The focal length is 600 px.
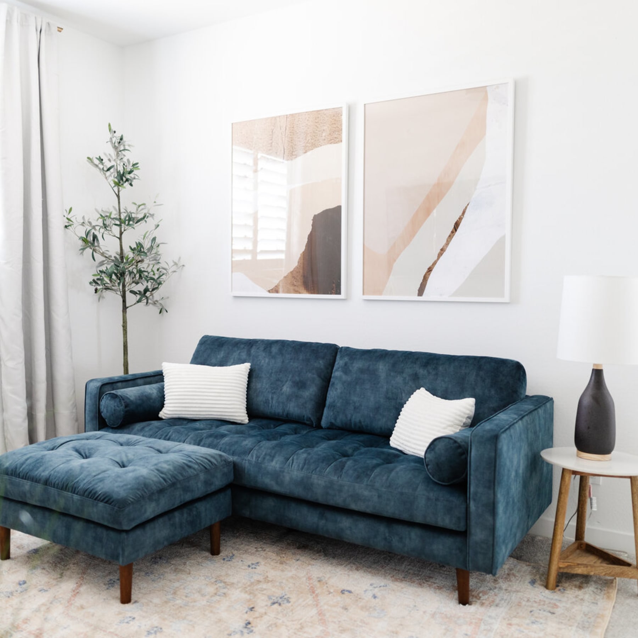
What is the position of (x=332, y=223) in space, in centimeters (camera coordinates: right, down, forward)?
(8, -54, 341)

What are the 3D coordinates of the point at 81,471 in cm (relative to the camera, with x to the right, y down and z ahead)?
(-88, 57, 222)

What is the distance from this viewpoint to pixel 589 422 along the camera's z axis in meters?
2.30

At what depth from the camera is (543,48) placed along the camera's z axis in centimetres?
280

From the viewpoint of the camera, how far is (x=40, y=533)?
6.72 feet

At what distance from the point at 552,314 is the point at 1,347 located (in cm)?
297

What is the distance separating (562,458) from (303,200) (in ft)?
6.54

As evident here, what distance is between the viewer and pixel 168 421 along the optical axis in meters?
3.11

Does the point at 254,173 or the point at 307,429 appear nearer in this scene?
the point at 307,429

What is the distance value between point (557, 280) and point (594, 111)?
774mm

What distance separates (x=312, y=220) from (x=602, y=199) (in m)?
1.53

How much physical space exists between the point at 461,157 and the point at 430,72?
0.49m

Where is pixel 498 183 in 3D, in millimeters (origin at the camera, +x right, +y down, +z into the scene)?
(877, -664, 2924)

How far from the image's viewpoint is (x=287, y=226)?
3.57 m

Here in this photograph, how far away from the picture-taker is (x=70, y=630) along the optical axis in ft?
6.49

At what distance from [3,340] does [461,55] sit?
292cm

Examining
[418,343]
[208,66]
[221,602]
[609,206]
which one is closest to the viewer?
[221,602]

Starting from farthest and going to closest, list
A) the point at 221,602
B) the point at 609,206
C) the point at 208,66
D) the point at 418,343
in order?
the point at 208,66 > the point at 418,343 > the point at 609,206 > the point at 221,602

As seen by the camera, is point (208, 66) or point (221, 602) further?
point (208, 66)

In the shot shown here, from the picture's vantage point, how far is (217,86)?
3.83 metres

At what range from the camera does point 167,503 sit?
222 centimetres

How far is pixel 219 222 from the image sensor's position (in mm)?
3867
